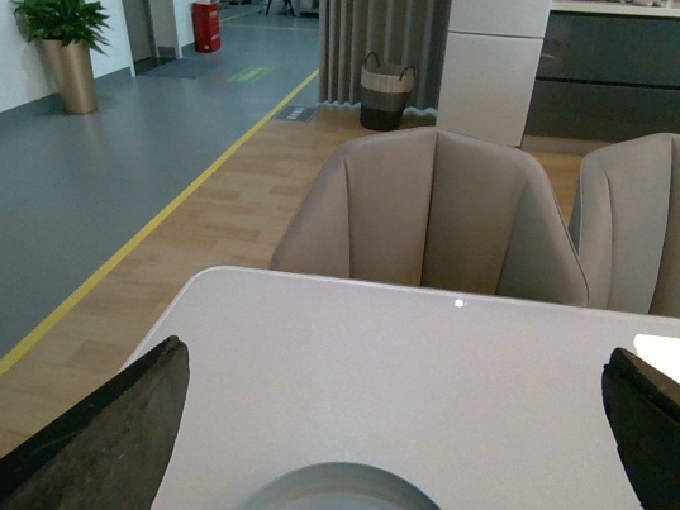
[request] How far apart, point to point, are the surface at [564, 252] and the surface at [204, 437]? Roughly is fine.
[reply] Approximately 22 inches
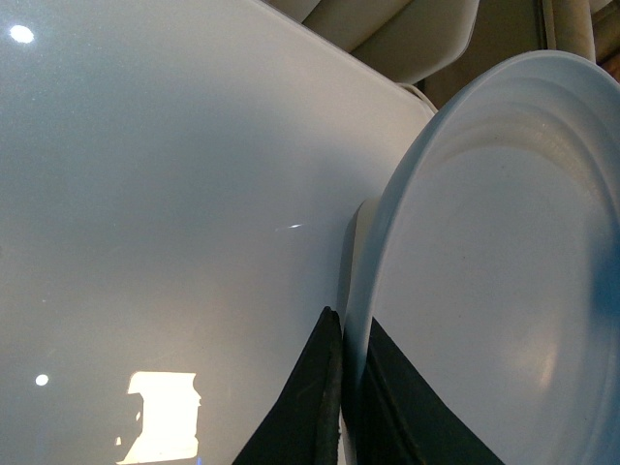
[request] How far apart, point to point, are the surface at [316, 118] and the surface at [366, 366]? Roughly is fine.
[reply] Approximately 18 inches
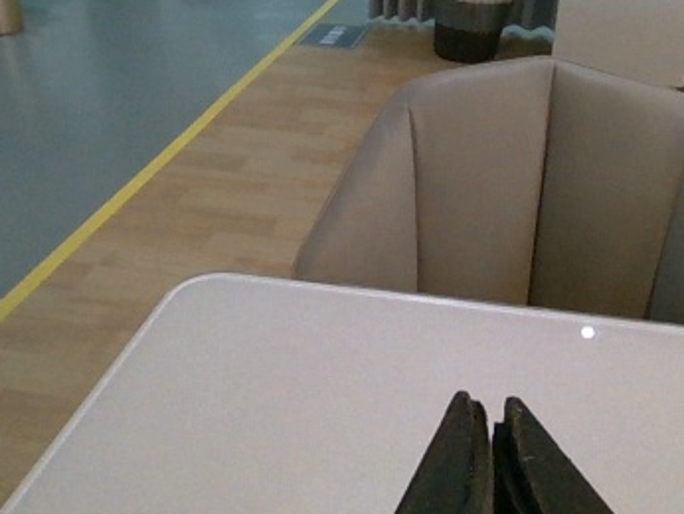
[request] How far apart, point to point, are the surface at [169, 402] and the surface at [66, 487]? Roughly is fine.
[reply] Approximately 4 inches
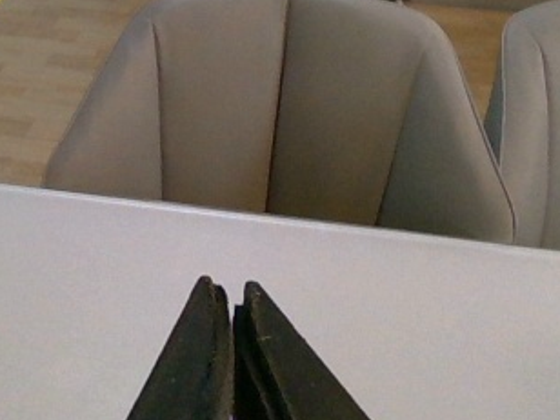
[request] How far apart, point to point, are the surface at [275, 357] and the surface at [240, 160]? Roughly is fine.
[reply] Approximately 30 inches
